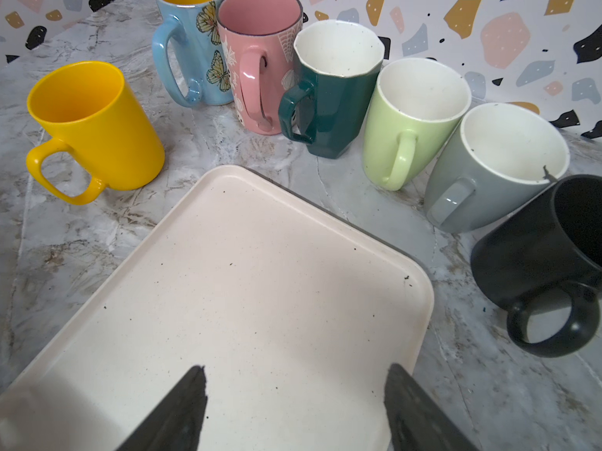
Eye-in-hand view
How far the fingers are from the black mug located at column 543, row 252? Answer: The fingertips are 21.0 centimeters from the black mug located at column 543, row 252.
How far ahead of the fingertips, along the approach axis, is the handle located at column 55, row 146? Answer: Roughly 17.4 centimeters.
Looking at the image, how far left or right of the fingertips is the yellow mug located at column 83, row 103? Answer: About 21.3 centimeters to the left, I think.
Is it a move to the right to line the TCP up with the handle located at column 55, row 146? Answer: no
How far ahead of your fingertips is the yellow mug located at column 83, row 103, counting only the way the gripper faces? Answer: 23.2 centimeters along the approach axis.
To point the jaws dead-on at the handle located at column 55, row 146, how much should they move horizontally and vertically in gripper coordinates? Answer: The alignment correction needed for the handle located at column 55, row 146 in the end effector's frame is 20.7 centimeters to the left and 4.6 centimeters up.
